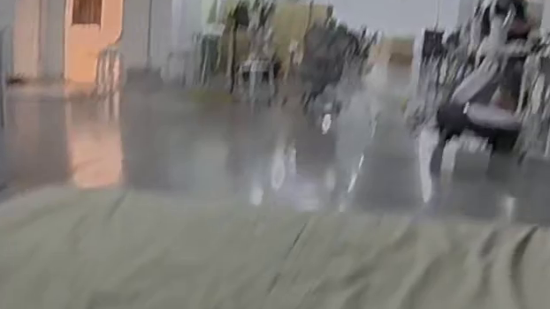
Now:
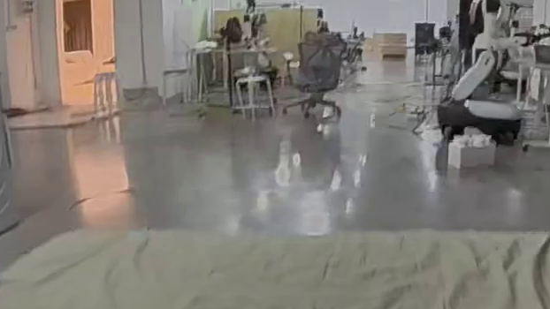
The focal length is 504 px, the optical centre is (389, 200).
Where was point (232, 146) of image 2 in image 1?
[229, 133]
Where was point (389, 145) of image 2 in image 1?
[386, 145]
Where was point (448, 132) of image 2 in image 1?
[445, 134]
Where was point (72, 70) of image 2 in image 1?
[77, 43]
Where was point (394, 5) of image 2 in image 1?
[406, 9]
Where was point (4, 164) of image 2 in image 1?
out of view
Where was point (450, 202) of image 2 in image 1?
[441, 205]
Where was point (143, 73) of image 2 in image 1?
[148, 53]
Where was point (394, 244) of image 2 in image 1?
[371, 224]
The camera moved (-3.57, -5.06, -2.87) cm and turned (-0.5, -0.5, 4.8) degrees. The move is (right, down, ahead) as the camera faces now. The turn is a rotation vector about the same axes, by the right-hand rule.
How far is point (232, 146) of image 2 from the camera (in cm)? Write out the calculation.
Same point in image 1: (229, 133)
Lens distortion: too large to triangulate
Depth ≈ 427.5 cm
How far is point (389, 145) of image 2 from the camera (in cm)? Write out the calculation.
Same point in image 1: (386, 145)
Lens distortion: small
With the camera's turn undone = (386, 145) rotated by (0.5, 0.5, -4.8) degrees = (386, 141)
Shift in y = 141 − 145 = -4 px, too small to triangulate
Depth ≈ 422.0 cm
